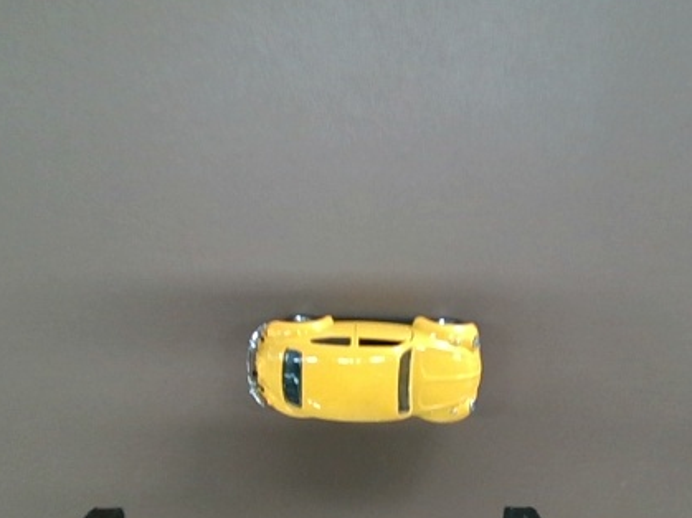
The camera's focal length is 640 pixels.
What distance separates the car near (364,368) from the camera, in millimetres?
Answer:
278
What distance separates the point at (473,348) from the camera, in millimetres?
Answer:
295
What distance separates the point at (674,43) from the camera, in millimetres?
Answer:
290
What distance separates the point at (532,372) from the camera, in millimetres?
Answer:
313
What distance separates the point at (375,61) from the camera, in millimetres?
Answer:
294
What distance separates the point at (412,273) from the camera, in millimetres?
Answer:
308
